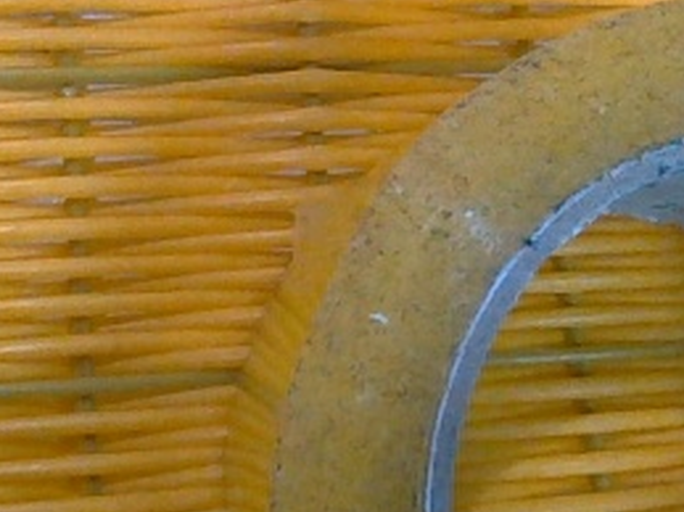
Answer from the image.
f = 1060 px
The camera is separated from the surface at (680, 141) by 11 cm.
The distance from the surface at (114, 365) to the tape @ (606, 104) is 7 cm.
Between the surface at (291, 188) and the surface at (598, 357), the distance is 5 cm.
Between the tape @ (606, 104) and the surface at (35, 252), the one closer to the camera is the tape @ (606, 104).
From where the picture was taken, the surface at (136, 476) is about 14 cm away.
The segment joining the surface at (35, 252) and the surface at (136, 476) has a length of 3 cm.
